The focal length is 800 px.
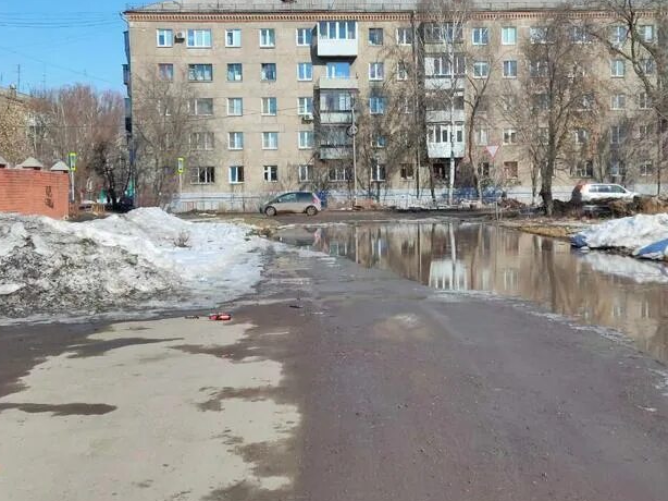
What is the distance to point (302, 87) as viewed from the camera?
6197 centimetres

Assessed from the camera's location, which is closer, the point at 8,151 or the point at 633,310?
the point at 633,310

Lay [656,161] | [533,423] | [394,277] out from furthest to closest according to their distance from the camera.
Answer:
[656,161]
[394,277]
[533,423]

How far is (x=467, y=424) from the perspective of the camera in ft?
20.9

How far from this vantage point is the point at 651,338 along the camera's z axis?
9.88m

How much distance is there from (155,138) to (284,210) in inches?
453

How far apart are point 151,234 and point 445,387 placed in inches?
775

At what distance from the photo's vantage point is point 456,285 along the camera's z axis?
15759mm

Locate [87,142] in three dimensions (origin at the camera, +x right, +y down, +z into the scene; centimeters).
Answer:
(-2090, -923, 6918)

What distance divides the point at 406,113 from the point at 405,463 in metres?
56.3

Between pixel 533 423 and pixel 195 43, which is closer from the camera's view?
pixel 533 423

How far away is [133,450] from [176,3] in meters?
60.5

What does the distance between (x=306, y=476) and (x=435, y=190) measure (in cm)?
5637

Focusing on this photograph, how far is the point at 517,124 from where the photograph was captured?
49117 millimetres

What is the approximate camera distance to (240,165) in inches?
2441

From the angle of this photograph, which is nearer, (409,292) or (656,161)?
(409,292)

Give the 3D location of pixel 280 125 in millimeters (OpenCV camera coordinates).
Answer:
(-4142, -9641, 62111)

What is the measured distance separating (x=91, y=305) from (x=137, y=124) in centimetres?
4647

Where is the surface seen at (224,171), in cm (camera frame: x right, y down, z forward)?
(-834, -606, 6189)

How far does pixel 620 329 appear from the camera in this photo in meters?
10.5

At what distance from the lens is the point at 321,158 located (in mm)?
61427

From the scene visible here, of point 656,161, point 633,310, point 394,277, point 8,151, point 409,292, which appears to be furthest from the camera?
point 8,151

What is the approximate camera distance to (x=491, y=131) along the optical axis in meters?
59.7
